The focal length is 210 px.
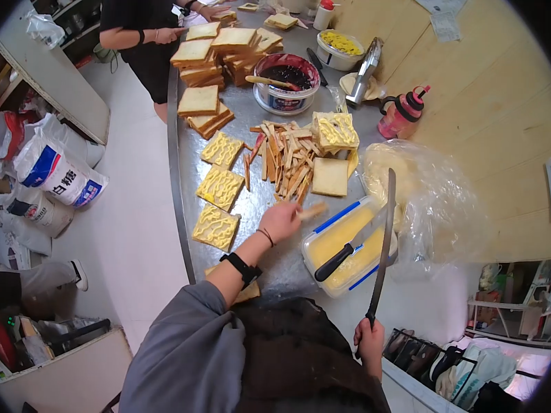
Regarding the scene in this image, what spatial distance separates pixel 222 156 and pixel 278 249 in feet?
1.008

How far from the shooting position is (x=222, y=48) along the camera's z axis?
50.2cm

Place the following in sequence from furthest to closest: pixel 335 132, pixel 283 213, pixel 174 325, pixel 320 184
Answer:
pixel 320 184, pixel 335 132, pixel 283 213, pixel 174 325

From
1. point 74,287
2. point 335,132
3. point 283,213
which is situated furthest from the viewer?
point 74,287

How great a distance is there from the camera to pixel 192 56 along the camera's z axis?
1.628 ft

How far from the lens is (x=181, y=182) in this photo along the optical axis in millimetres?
566

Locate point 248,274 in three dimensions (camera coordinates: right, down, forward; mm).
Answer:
(-57, 146, 440)

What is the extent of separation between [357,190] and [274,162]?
276 mm

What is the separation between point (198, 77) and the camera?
0.556 m

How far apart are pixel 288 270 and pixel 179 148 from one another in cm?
48.4

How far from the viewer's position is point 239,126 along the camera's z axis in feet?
2.082

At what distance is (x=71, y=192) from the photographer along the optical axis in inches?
36.11

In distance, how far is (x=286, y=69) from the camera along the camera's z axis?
2.108 ft

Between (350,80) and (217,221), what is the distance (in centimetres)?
74.2

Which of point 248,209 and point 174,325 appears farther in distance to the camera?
point 248,209

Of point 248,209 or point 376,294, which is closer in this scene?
point 376,294

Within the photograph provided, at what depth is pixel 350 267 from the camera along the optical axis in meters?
0.501

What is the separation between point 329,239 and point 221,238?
0.277 metres

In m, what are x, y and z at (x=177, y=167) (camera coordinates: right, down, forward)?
(-0.290, -0.119, 0.578)

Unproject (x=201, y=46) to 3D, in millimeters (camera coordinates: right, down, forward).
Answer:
(-229, -520, 507)

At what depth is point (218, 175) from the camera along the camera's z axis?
0.571 m

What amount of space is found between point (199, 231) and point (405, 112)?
720 millimetres
